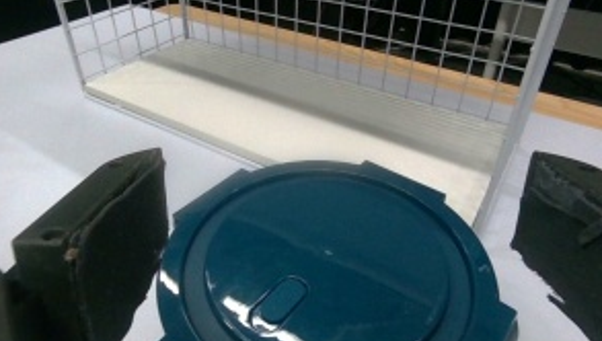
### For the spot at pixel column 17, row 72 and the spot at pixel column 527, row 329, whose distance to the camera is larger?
the spot at pixel column 17, row 72

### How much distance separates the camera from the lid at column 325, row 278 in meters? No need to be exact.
0.19 metres

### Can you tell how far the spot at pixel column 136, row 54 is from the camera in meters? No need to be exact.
0.53 metres

